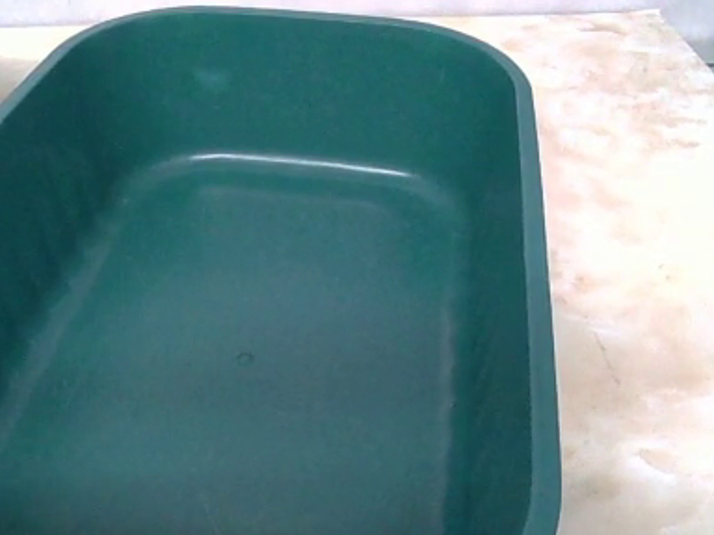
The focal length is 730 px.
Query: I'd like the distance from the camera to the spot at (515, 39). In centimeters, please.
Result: 43.3 centimeters
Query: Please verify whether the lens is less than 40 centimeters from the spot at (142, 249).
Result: yes
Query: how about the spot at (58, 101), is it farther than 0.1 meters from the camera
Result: yes
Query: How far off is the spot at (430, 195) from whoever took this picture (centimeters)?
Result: 30.1 centimeters
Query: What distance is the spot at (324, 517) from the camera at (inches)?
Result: 7.7 inches
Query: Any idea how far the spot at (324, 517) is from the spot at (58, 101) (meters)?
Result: 0.167 meters
